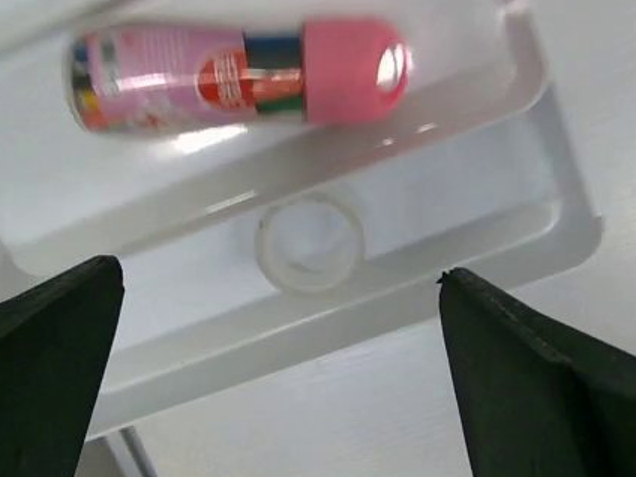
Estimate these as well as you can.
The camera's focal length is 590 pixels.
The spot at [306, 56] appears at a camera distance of 0.225 m.
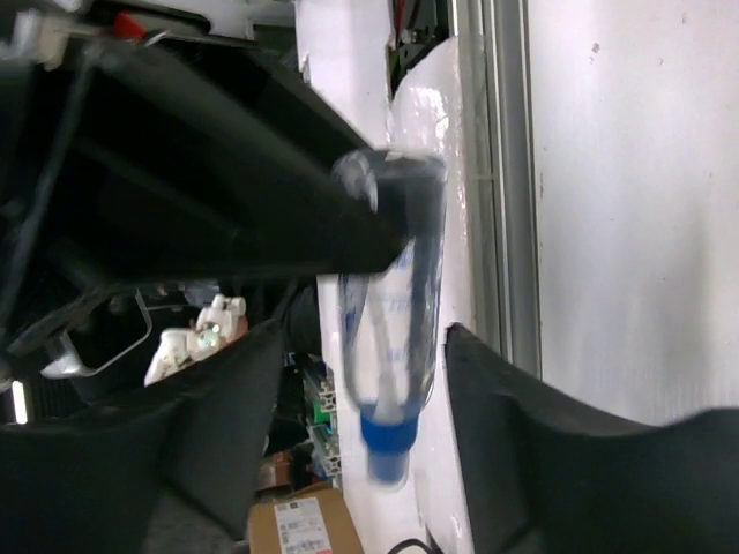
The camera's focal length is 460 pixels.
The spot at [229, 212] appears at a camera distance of 0.112 m.
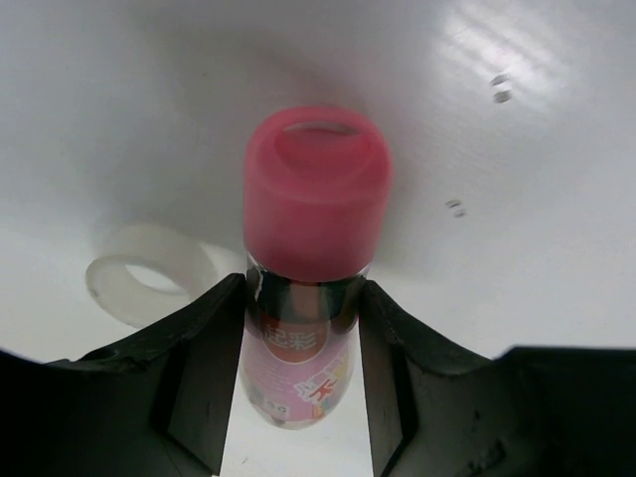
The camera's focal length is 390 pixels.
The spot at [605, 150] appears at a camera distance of 0.121 m.
